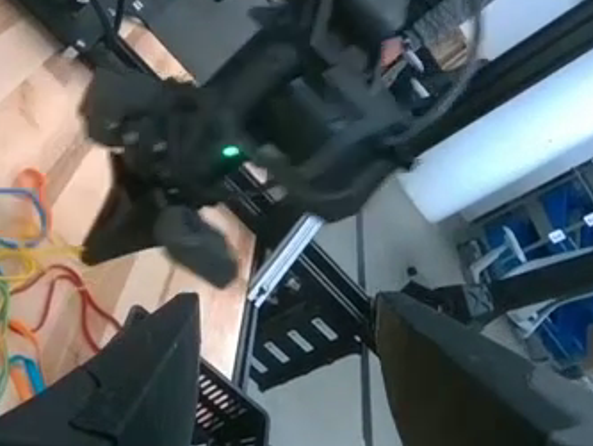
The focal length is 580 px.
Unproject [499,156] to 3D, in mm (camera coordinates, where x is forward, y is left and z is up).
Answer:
(4358, -1469, 490)

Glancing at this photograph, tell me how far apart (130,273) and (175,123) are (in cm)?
20.3

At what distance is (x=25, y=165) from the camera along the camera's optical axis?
1.525 ft

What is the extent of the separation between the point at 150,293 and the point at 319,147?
268mm

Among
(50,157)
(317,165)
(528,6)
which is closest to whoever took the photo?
(317,165)

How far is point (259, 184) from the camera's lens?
757mm

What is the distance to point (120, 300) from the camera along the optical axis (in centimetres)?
48.0

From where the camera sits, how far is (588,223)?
4.359m

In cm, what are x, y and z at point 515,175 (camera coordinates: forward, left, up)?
(440.6, -160.0, 35.0)

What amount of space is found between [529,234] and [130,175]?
449.1 centimetres

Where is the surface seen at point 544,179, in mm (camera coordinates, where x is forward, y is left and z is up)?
(4463, -1826, 327)

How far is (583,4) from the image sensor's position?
0.558 meters

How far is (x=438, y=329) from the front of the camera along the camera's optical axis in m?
0.090

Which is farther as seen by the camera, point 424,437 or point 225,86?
point 225,86

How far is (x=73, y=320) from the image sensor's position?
42.7 centimetres

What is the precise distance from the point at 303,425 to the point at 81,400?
212.4cm

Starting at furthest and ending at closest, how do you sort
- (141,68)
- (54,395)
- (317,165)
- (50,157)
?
1. (141,68)
2. (50,157)
3. (317,165)
4. (54,395)

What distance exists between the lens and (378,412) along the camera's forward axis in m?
2.570

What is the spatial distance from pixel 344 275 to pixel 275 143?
1.680 ft

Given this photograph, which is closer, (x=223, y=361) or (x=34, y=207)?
(x=34, y=207)

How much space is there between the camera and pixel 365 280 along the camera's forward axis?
123.06 inches

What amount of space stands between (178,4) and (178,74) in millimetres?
2461

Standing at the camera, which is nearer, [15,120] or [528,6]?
[15,120]
